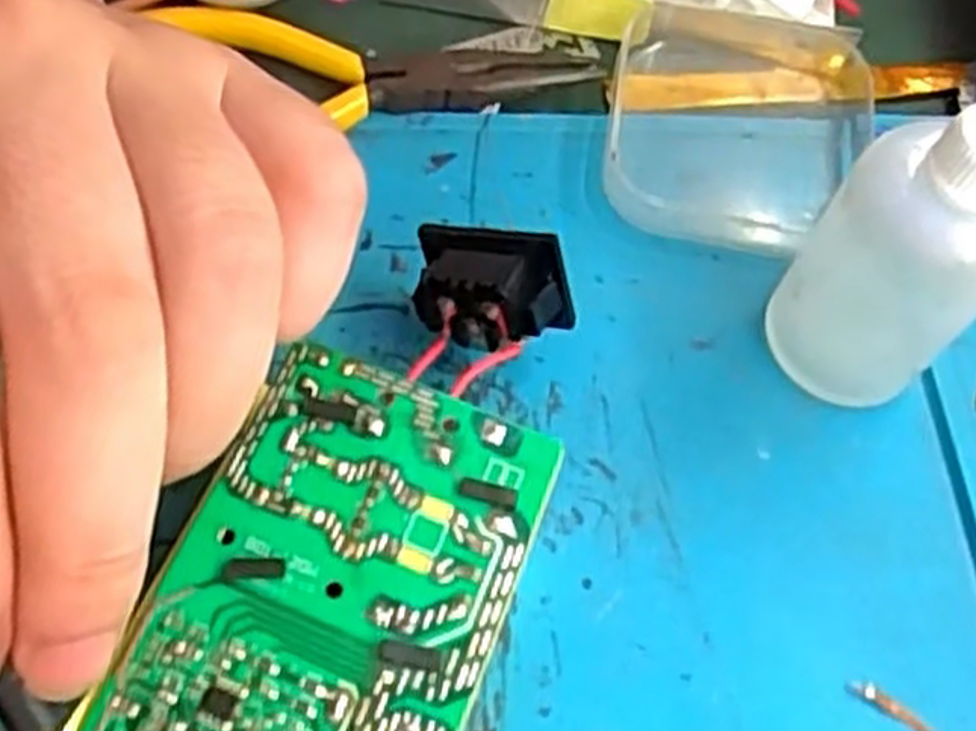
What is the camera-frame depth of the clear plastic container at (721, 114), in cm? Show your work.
Opposite edges: (611, 95), (873, 138)
Actual size across the line of sight ≈ 6.5 cm
Apparent size = √((873 − 611)² + (138 − 95)²) = 266 px
Focal length ≈ 1110 px
Depth = focal length × actual size / apparent size = 1110 × 6.5 / 266 = 27.1 cm
